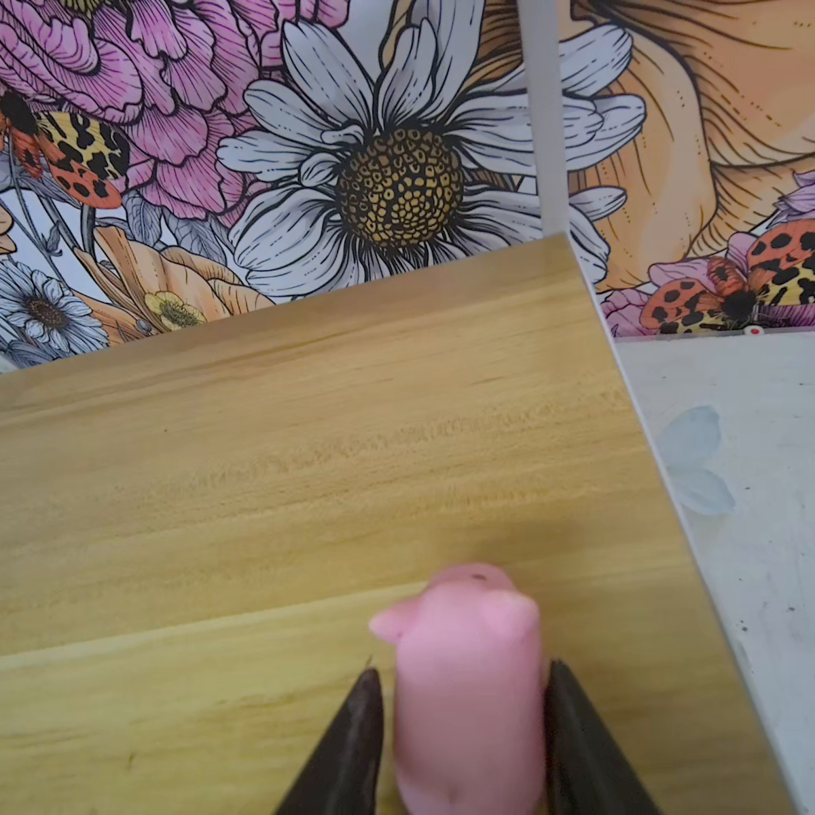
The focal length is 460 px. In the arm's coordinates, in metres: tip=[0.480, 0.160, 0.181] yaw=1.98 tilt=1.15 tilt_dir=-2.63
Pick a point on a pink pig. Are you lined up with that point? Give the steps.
Pink pig: pixel (464, 713)
Going straight down, the gripper lands at: (459, 691)
Gap right in the image ≈ 0.003 m
Gap up in the image ≈ -0.006 m
Image right, in the arm's axes = (cos(yaw), sin(yaw)) = (cos(1.98), sin(1.98)) = (-0.398, 0.917)
Image up, in the arm's axes = (-sin(yaw), cos(yaw)) = (-0.917, -0.398)
Move = gap right × image right + gap up × image up = 0.003 × (-0.398, 0.917) + (-0.006) × (-0.917, -0.398) = (0.004, 0.005) m
New position = tip + move = (0.480, 0.160) + (0.004, 0.005) = (0.484, 0.165) m
Length of the move = √(0.004² + 0.005²) = 0.006 m
Lined up (within 0.02 m)? 0.006 < 0.02, so yes
